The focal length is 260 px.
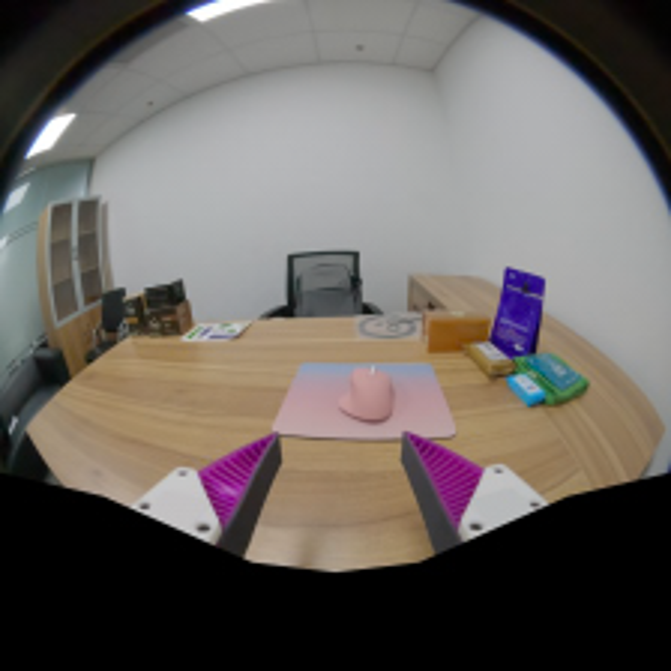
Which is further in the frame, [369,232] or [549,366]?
[369,232]

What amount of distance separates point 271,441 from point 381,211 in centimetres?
185.0

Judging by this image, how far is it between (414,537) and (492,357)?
36.8 centimetres

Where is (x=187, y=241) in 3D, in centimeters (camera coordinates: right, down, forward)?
(-122.5, -77.2, 180.7)

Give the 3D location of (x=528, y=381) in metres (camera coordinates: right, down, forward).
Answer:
(0.341, 0.083, 0.364)

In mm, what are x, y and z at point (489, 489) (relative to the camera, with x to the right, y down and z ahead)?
(60, 60, 74)

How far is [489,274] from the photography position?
1.318m

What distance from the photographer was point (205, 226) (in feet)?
5.786

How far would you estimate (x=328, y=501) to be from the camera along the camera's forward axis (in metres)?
0.237

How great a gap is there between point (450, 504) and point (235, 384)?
0.454 m

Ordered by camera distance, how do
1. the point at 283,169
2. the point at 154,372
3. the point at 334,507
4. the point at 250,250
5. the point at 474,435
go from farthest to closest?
1. the point at 250,250
2. the point at 283,169
3. the point at 154,372
4. the point at 474,435
5. the point at 334,507

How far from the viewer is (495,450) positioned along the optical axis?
0.884ft

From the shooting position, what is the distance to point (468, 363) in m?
0.491

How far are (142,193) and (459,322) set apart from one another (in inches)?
104.51

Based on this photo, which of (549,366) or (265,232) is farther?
(265,232)

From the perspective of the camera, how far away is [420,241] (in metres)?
1.753

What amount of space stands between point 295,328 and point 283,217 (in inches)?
52.21

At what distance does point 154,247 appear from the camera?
1.818 metres

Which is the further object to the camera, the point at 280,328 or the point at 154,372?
the point at 280,328

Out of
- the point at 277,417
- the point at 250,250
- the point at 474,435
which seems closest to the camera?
the point at 474,435

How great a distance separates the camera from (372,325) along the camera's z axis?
722 mm

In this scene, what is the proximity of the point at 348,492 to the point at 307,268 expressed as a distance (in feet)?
4.491

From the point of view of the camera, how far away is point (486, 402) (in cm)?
36.6
